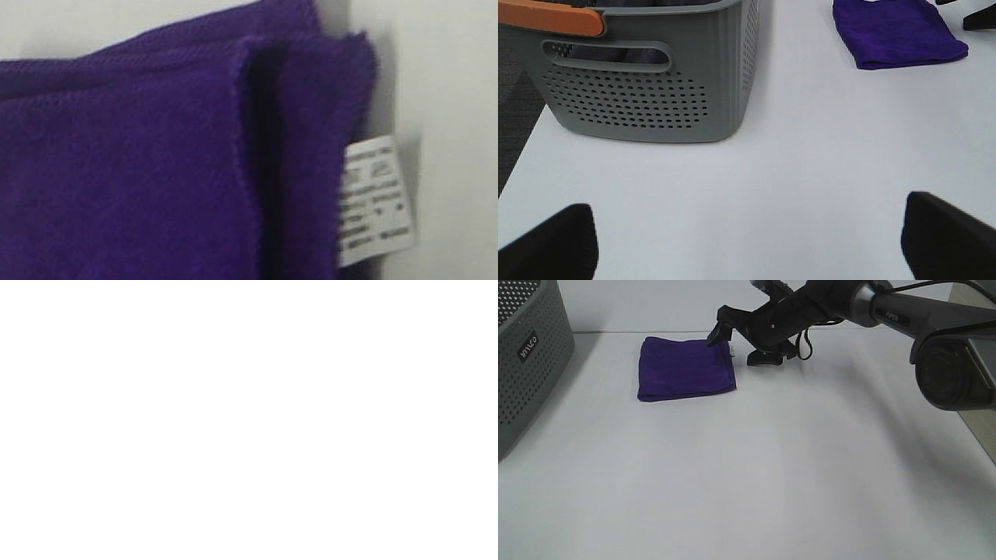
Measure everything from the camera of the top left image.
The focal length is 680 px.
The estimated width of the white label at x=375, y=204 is 1.7 cm.
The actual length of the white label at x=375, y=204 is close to 2.9 cm.
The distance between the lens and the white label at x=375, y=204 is 16.7 cm.
